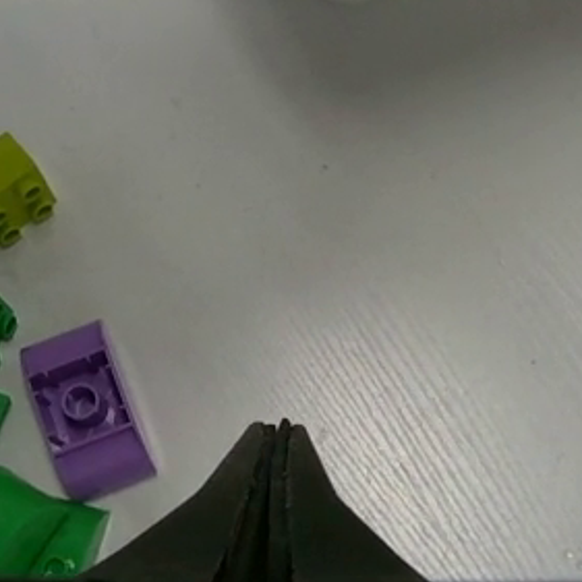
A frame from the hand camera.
(1) Moving the purple brick at 73,382 the least distance sideways to touch a side border, which border, right or left, would it touch?
Solution: left
(2) To bring the purple brick at 73,382 to the middle of the view, should the image content be dragged left or right?
Solution: right
